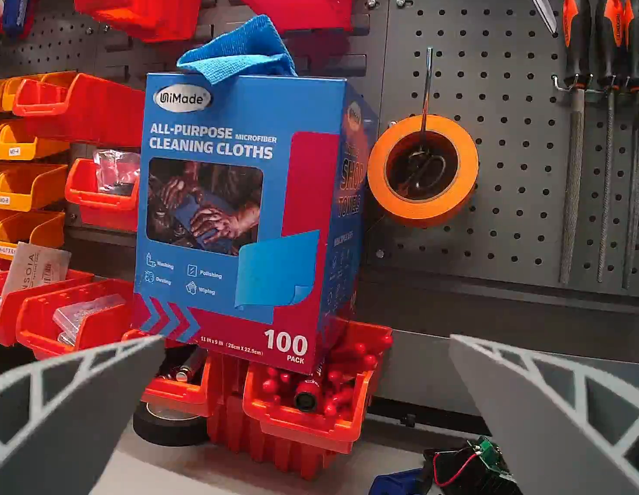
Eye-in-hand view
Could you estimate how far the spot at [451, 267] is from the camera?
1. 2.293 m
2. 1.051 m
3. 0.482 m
3. 0.482 m

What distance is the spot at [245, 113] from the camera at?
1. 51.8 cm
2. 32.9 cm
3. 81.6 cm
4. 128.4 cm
2. 32.9 cm

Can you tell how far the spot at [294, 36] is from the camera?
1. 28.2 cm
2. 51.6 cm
2. 51.6 cm

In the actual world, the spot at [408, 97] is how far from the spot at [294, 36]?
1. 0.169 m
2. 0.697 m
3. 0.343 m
1. 0.169 m

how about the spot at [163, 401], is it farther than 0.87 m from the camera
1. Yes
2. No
2. No

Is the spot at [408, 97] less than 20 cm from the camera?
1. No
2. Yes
1. No

